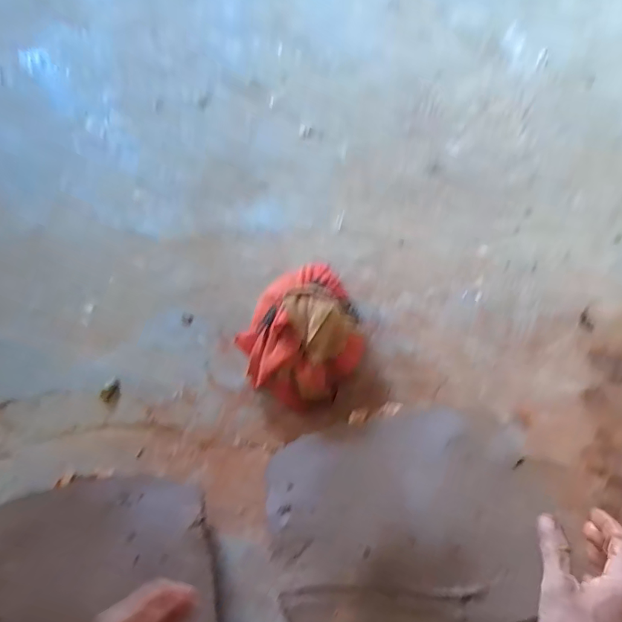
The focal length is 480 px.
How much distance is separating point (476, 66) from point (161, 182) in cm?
71.0

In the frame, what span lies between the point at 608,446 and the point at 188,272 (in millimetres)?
669

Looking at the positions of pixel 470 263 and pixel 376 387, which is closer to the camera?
pixel 376 387

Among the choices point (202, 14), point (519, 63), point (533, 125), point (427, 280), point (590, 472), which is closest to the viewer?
point (590, 472)

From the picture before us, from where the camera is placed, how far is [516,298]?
726mm

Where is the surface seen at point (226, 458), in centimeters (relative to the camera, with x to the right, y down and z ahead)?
(-10.9, 20.1, 63.6)

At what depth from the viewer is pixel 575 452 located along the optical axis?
57.4cm

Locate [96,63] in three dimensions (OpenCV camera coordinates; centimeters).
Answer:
(-43.3, -49.8, 114.9)

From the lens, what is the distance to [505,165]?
0.905 meters

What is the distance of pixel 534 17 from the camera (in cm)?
117.5

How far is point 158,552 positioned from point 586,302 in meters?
0.676

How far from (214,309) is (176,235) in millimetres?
159

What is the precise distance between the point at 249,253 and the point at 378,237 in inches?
8.52

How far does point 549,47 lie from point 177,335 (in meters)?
1.030

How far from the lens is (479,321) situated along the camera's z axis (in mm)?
710

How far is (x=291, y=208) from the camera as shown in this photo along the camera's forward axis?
34.37 inches

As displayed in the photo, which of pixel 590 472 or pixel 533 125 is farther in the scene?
pixel 533 125

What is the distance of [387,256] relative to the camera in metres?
0.804

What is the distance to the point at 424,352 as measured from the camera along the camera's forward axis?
0.691 meters

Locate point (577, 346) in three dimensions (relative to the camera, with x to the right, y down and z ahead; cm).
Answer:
(39.6, 5.6, 66.9)

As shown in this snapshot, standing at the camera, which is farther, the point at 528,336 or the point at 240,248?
the point at 240,248

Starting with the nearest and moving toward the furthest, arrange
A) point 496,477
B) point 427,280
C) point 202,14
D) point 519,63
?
point 496,477 → point 427,280 → point 519,63 → point 202,14

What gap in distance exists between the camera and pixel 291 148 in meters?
0.967
